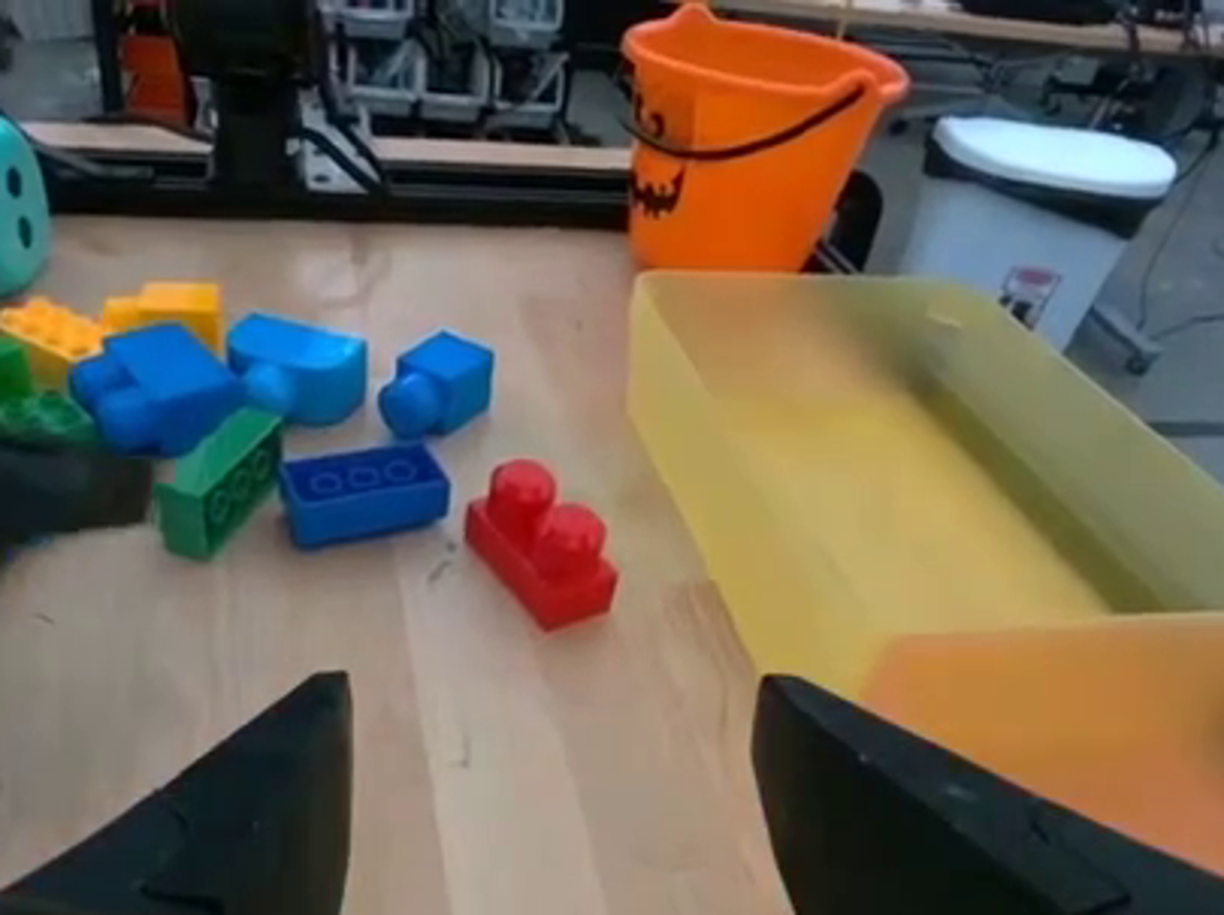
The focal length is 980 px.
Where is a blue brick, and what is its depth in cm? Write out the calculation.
Pixel: (367, 493)
Opposite edges: (286, 507), (444, 479)
Apparent size = √((444 − 286)² + (507 − 479)²) = 160 px
Actual size ≈ 6.5 cm
Depth = focal length × actual size / apparent size = 980 × 6.5 / 160 = 39.8 cm
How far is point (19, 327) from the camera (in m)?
0.461
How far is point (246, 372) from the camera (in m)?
0.434
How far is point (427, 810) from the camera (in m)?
0.300
